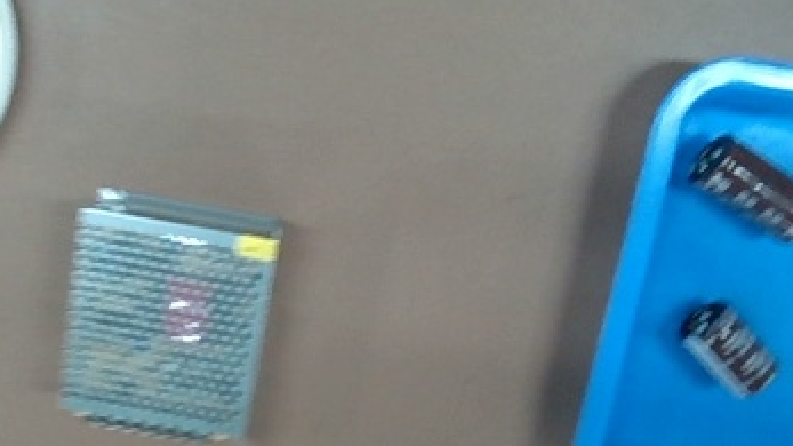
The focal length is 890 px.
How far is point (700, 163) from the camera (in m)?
0.45
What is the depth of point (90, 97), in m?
0.47
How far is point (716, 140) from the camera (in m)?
0.45
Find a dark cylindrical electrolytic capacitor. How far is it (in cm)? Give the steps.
Location: (743, 179)
Edges: (744, 213), (773, 166)
Size in pixels = sqrt((773 - 744)^2 + (213 - 166)^2) = 55 px
True size ≈ 2.6 cm
Distance from the camera = focal length * true size / size in pixels = 890 * 2.6 / 55 = 42.1 cm
